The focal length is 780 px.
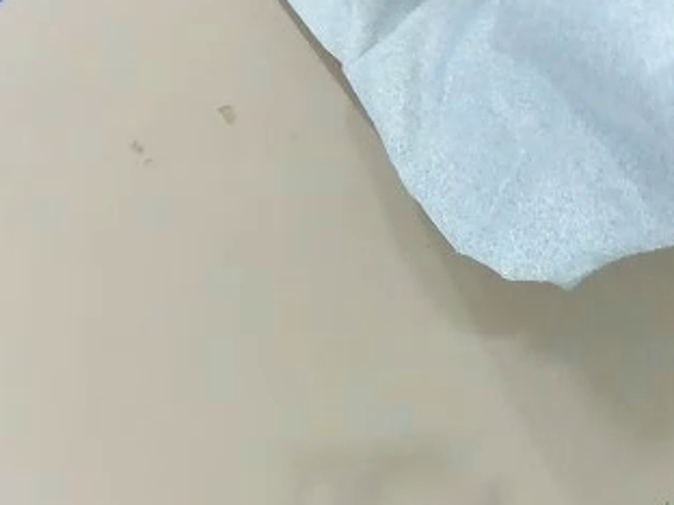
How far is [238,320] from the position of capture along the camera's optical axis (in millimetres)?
419

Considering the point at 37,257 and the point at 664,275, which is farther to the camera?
the point at 37,257

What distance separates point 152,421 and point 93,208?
5.22 inches

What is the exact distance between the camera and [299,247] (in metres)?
0.419

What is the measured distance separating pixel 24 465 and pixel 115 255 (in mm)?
140

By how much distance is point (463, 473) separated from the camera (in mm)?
379

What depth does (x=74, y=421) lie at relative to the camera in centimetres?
43.1

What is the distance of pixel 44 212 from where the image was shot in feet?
1.507

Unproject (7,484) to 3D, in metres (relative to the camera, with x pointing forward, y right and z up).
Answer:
(0.434, -0.201, -0.142)

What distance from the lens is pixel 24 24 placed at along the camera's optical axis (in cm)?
49.1

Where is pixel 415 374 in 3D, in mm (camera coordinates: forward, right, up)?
(394, 40, -62)

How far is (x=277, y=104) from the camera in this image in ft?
1.435

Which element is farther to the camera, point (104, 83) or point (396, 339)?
point (104, 83)

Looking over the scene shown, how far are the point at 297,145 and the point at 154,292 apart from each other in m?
0.115

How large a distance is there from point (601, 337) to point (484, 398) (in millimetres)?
67

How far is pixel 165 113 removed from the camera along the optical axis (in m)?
0.453

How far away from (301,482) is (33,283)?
20.4cm

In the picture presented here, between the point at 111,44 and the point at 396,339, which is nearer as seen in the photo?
the point at 396,339

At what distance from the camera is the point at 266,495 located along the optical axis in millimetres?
399

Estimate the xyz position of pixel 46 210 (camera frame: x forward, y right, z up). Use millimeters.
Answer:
(459, -179, 27)

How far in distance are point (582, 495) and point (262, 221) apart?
0.223m
